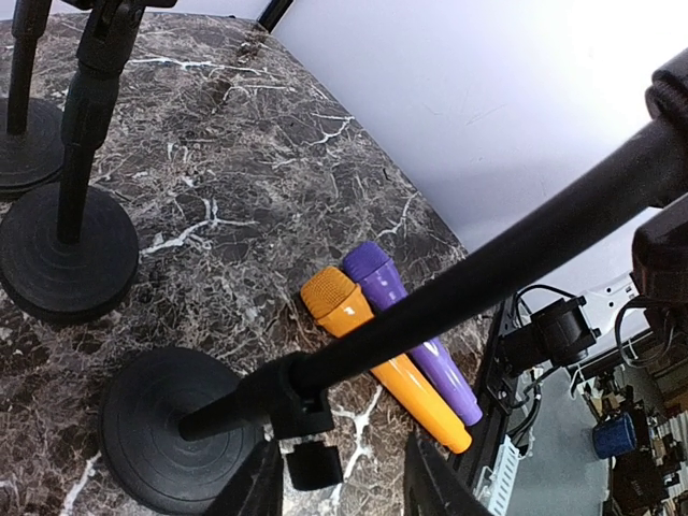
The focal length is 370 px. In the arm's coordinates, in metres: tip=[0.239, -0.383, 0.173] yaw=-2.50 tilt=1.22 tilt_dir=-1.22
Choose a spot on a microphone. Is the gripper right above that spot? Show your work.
Microphone: at (335, 301)
Spot straight below the gripper: (322, 459)
Error right in the image ≈ 0.086 m
Error up in the image ≈ 0.147 m
Image right, in the arm's axes = (cos(yaw), sin(yaw)) = (cos(-2.50), sin(-2.50)) = (-0.801, -0.598)
Image up, in the arm's axes = (-sin(yaw), cos(yaw)) = (0.598, -0.801)
Move = error right × image right + error up × image up = 0.086 × (-0.801, -0.598) + 0.147 × (0.598, -0.801) = (0.019, -0.169) m
New position = tip + move = (0.239, -0.383) + (0.019, -0.169) = (0.258, -0.552) m
Distance to move = √(0.019² + (-0.169)²) = 0.170 m
Lined up (within 0.02 m)? 0.170 ≥ 0.02, so no
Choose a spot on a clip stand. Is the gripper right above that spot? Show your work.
Clip stand: at (32, 151)
Spot straight below the gripper: (322, 459)
Error right in the image ≈ -0.187 m
Error up in the image ≈ 0.182 m
Image right, in the arm's axes = (cos(yaw), sin(yaw)) = (cos(-2.50), sin(-2.50)) = (-0.801, -0.598)
Image up, in the arm's axes = (-sin(yaw), cos(yaw)) = (0.598, -0.801)
Move = error right × image right + error up × image up = -0.187 × (-0.801, -0.598) + 0.182 × (0.598, -0.801) = (0.259, -0.034) m
New position = tip + move = (0.239, -0.383) + (0.259, -0.034) = (0.498, -0.417) m
Distance to move = √(0.259² + (-0.034)²) = 0.261 m
Lined up (within 0.02 m)? 0.261 ≥ 0.02, so no
